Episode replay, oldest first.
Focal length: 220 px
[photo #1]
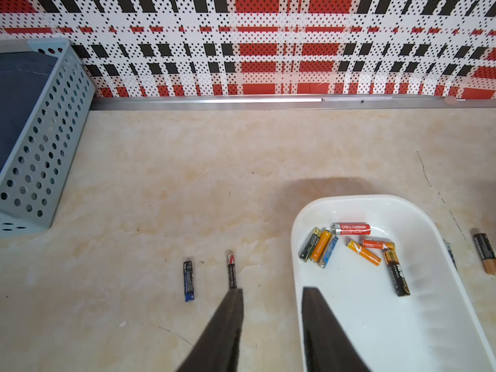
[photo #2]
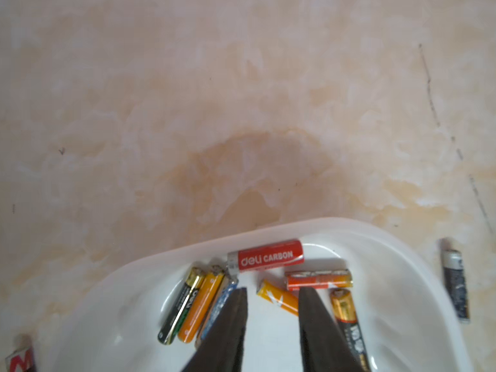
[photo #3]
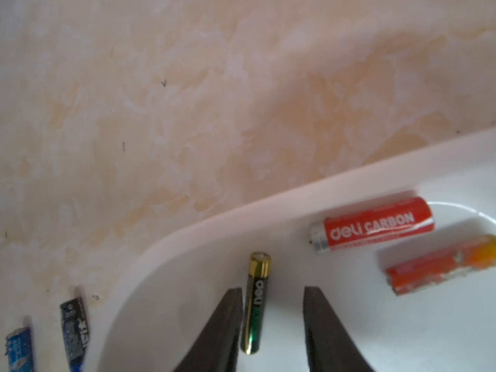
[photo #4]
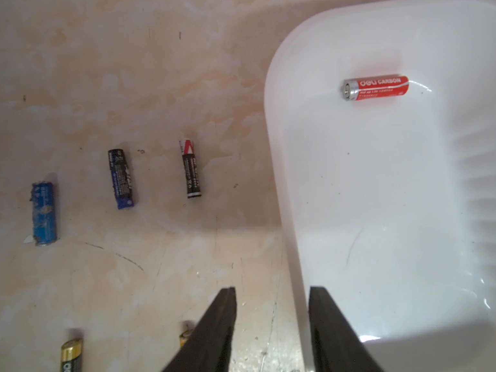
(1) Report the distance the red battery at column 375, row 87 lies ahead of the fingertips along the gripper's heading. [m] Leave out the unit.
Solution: 0.116
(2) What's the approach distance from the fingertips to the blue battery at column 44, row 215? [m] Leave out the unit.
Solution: 0.065
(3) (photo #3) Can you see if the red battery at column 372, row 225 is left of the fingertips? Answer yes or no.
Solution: No
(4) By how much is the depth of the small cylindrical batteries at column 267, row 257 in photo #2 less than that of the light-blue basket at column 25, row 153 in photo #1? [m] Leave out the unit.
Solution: 0.128
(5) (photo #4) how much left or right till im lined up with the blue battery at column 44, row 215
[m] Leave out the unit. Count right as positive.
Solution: -0.163
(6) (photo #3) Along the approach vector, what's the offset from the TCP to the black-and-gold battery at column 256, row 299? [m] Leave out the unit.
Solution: 0.007
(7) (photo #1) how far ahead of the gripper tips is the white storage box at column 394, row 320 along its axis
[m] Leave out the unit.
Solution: 0.093
